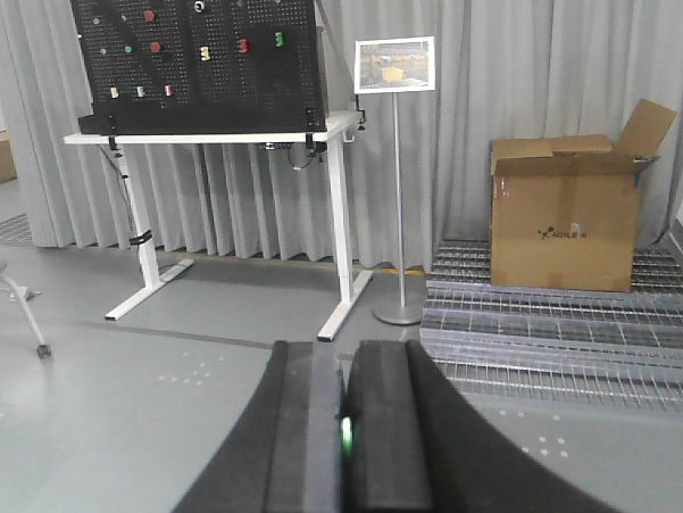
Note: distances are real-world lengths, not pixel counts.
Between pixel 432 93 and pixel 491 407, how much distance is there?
1379 millimetres

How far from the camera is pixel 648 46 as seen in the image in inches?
85.89

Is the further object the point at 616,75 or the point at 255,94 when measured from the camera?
the point at 616,75

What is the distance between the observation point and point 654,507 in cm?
143.4

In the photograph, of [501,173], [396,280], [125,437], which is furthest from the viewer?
[396,280]

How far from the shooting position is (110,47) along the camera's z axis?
2.135m

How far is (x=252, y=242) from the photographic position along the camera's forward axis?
3.088 metres

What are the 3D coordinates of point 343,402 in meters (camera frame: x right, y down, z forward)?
(0.000, 0.025, 0.097)

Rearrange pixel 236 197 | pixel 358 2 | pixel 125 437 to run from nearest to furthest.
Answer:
pixel 125 437, pixel 358 2, pixel 236 197

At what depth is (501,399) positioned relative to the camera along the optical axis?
1867 millimetres

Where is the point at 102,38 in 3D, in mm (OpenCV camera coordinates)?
(-907, -832, 2131)

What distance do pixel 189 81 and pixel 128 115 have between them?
12.45 inches

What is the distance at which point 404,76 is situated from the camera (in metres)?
2.039

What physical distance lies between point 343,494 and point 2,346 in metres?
2.794

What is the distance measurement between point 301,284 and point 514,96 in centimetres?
132.3

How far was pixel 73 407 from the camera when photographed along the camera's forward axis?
200.3 cm

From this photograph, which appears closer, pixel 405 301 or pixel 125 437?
pixel 125 437

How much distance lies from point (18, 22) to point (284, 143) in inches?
79.28

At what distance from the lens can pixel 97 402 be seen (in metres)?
2.020

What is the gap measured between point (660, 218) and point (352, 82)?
1446 millimetres

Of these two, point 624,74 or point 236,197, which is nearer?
point 624,74

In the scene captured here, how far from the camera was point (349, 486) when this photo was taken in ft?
0.261

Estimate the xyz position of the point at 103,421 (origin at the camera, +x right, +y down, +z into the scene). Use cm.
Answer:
(-79.1, 54.9, 192.2)
